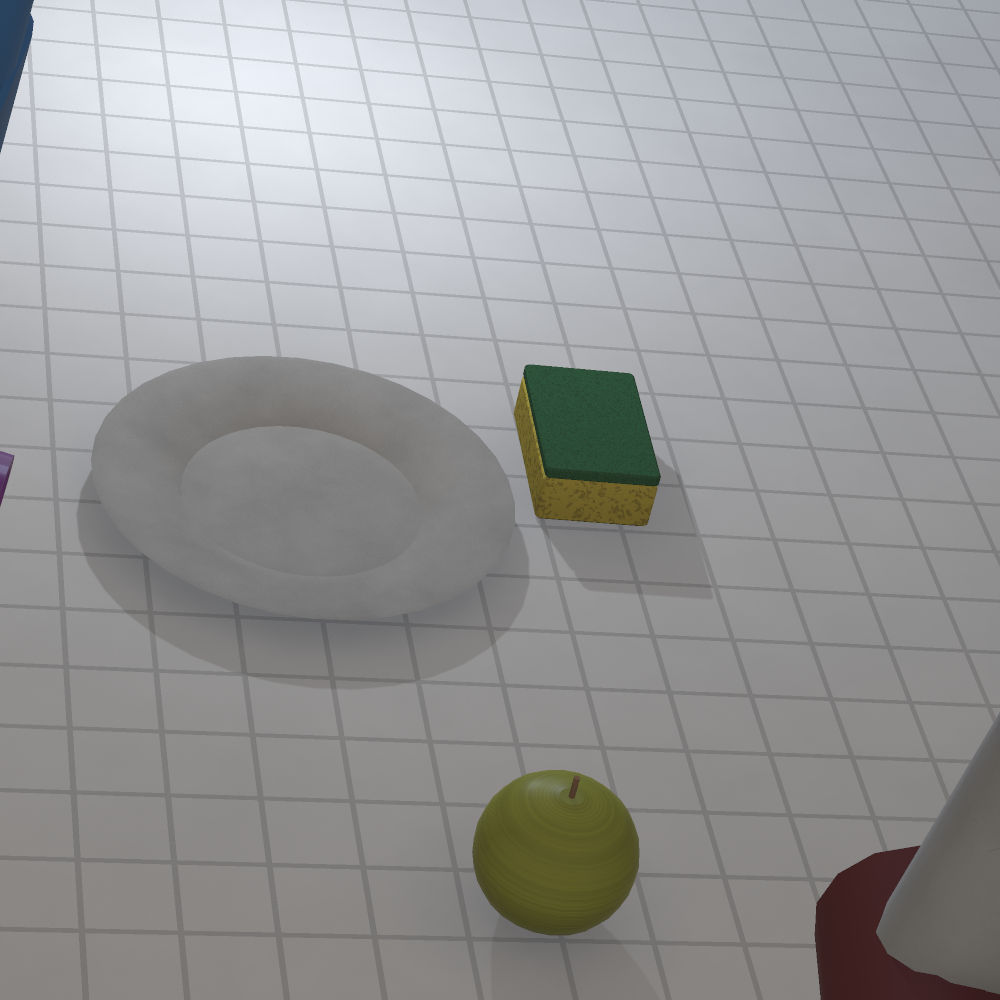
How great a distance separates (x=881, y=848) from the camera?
4.120ft

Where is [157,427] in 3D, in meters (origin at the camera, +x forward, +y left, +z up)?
(1.375, 0.160, 0.034)

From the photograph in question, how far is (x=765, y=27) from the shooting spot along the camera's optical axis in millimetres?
1849

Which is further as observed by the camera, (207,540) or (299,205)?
(299,205)

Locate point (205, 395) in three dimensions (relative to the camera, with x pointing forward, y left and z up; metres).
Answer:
(1.402, 0.141, 0.050)

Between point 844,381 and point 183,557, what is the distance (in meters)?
0.410

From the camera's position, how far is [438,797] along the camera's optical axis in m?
1.228

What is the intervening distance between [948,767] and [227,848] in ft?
1.098

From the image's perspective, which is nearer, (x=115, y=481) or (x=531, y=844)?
(x=531, y=844)

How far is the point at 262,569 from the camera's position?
1.316 m

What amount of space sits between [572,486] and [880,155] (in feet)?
1.492

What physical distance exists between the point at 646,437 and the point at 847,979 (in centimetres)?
52.2

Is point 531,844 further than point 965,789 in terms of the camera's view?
Yes

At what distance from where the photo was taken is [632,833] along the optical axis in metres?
1.159

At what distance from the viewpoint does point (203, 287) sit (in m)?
1.496

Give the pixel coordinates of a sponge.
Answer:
(586,446)

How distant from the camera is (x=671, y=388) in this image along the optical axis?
1.505 metres

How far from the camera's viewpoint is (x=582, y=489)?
4.544 ft
